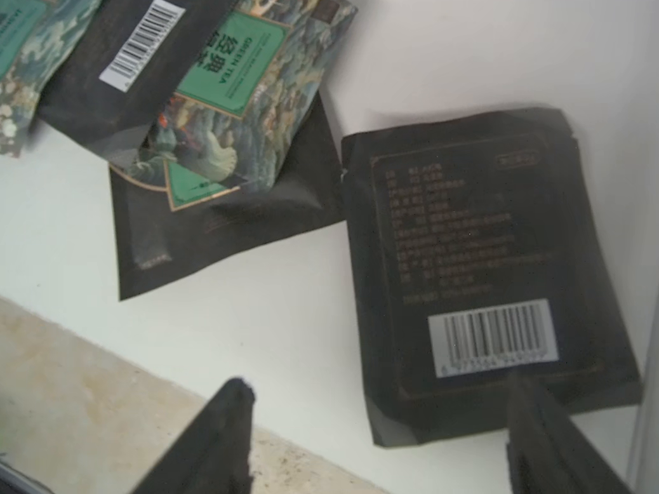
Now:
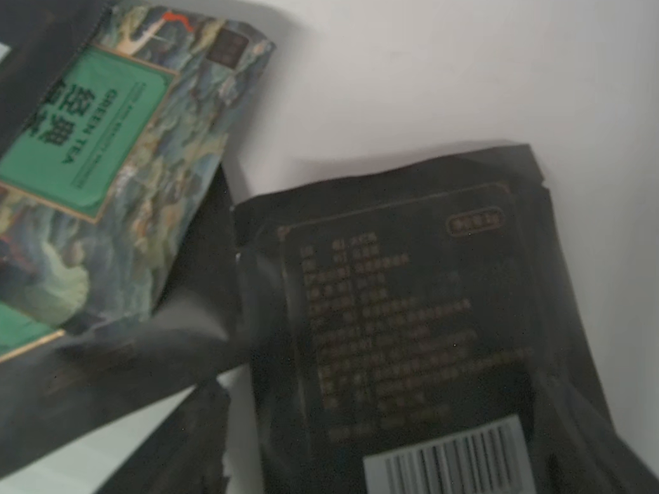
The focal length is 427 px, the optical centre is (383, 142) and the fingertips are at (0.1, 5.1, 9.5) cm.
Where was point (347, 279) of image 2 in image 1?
[419, 194]
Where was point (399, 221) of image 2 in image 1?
[457, 156]
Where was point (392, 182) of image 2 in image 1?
[453, 129]
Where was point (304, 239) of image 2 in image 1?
[388, 166]
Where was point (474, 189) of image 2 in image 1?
[516, 137]
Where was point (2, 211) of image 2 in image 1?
[182, 112]
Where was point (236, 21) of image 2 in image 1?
out of view
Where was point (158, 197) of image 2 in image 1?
[279, 106]
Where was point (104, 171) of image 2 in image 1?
[245, 88]
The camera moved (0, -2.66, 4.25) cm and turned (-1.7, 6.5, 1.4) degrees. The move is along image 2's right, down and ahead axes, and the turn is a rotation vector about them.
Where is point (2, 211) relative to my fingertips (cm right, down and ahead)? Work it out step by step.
In image 1: (182, 112)
Lens distortion: small
Without the rotation = (182, 112) rotated by (1.7, -6.5, -1.4) degrees = (118, 103)
Parallax in x = 118 − 2 = 116 px
Pixels from centre = 118 − 383 = -265 px
Depth = (focal length × move right − pixels from centre × move ahead) / parallax = (427 × 0 − (-265) × 4.25) / 116 = (0 − (-1126.25)) / 116 = 1126.25 / 116 = 9.7 cm
Right of the camera ≈ -8.7 cm
Down from the camera ≈ 1.4 cm
From the fingertips = (right, down, depth) − fingertips = (-8.7, 1.4, 9.7) − (0.1, 5.1, 9.5) = (-8.8, -3.7, 0.2) cm
Would the fingertips close on that exact spot? no
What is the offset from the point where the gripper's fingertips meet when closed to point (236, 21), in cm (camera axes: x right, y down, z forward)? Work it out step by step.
In image 1: out of view, so can't triangulate
Depth ≈ 11.4 cm
Right of the camera ≈ -3.9 cm
Down from the camera ≈ -3.0 cm
From the fingertips = (right, down, depth) − fingertips = (-3.9, -3.0, 11.4) − (0.1, 5.1, 9.5) = (-4.0, -8.1, 1.9) cm
Would the fingertips close on that exact spot? no
